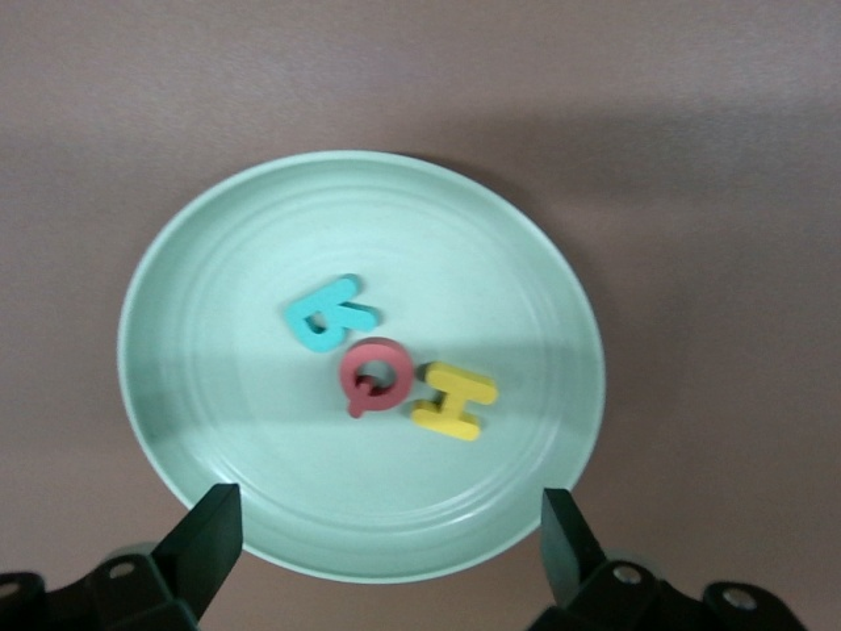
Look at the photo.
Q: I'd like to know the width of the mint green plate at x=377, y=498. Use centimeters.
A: I'd say 19.5 cm.
